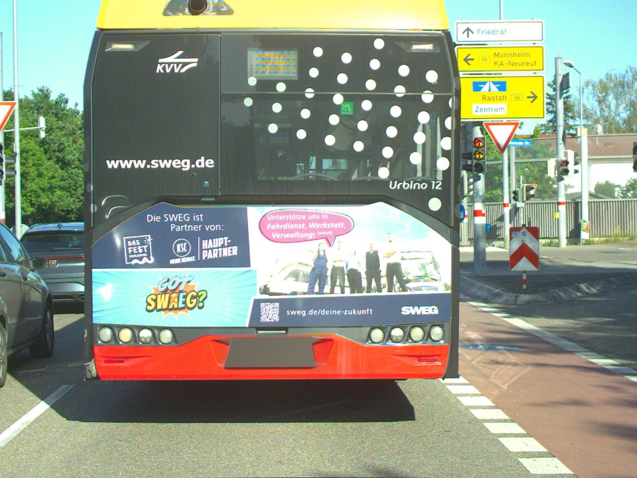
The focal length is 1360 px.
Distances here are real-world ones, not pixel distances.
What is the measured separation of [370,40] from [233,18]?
1.06 m

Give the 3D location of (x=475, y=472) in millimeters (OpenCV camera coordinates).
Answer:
(931, 1377, 8127)

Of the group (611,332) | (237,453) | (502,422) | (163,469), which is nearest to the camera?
(163,469)

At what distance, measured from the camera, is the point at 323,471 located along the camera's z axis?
8.15 meters

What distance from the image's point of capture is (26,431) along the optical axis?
959cm

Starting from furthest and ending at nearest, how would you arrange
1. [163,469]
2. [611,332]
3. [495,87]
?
[495,87]
[611,332]
[163,469]

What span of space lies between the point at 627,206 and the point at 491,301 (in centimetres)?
4371

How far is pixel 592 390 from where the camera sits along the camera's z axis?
11.9 metres

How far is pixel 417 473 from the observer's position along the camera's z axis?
8068 mm

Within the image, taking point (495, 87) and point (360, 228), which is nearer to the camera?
point (360, 228)

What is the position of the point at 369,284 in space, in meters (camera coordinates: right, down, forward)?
(0.34, 0.30, 9.07)

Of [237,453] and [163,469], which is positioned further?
[237,453]

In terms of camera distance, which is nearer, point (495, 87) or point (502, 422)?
point (502, 422)

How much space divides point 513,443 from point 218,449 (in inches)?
78.6

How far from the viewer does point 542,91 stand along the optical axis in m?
30.7

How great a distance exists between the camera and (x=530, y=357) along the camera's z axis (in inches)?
577

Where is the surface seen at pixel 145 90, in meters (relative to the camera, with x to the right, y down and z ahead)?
(-1.15, -0.98, 9.05)

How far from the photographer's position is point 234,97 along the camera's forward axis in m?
9.02

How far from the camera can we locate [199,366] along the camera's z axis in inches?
357

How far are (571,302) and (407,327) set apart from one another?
576 inches

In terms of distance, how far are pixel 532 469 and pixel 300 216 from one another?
7.65ft

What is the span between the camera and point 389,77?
8968mm

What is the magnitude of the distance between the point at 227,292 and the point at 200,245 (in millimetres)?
356
